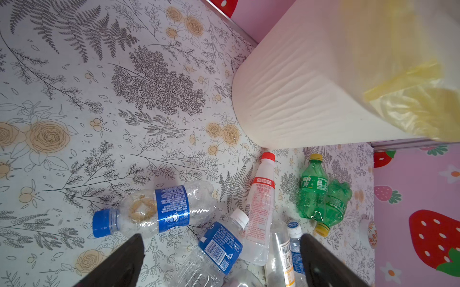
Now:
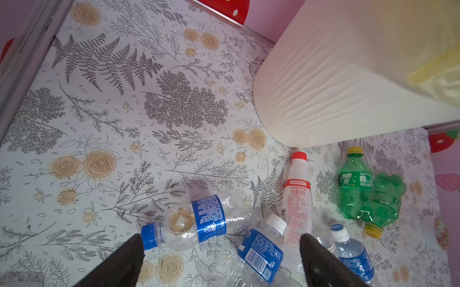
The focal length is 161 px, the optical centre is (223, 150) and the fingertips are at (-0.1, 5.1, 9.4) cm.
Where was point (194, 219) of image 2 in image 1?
[156, 208]
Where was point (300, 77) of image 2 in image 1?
[277, 80]
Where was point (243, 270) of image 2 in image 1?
[202, 262]
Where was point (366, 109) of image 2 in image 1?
[329, 119]
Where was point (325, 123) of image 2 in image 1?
[293, 127]
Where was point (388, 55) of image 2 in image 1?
[351, 71]
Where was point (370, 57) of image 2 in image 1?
[336, 71]
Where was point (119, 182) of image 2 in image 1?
[71, 160]
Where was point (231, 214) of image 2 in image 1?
[196, 205]
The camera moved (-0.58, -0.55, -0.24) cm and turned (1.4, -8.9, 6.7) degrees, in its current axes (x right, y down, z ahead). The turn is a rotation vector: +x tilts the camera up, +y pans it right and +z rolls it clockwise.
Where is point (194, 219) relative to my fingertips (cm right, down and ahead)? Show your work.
Same point in image 1: (156, 208)
Lens distortion: small
Corrected for the turn = (156, 208) rotated by (-1.4, 8.9, -6.7) degrees = (190, 215)
Shift in x = 190 - 194 = -4 px, too small to triangulate
Depth by eye ≈ 22.2 cm
Right of the camera ≈ -4.0 cm
Down from the camera ≈ 8.8 cm
From the fingertips = (right, down, depth) - fingertips = (-4.0, 8.8, 22.2) - (-0.1, 5.1, 9.4) = (-3.9, 3.7, 12.8) cm
Between the fingers? no
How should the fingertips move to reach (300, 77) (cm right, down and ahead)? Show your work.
Same point in image 1: (277, 80)
Lens distortion: small
Corrected for the turn = (277, 80) rotated by (-1.4, 8.9, -6.7) degrees = (297, 73)
Shift in y = 73 - 77 = -4 px, too small to triangulate
Depth by eye ≈ 23.2 cm
Right of the camera ≈ 11.2 cm
Down from the camera ≈ -9.9 cm
From the fingertips = (right, down, depth) - fingertips = (11.2, -9.9, 23.2) - (-0.1, 5.1, 9.4) = (11.3, -15.0, 13.8) cm
Between the fingers? no
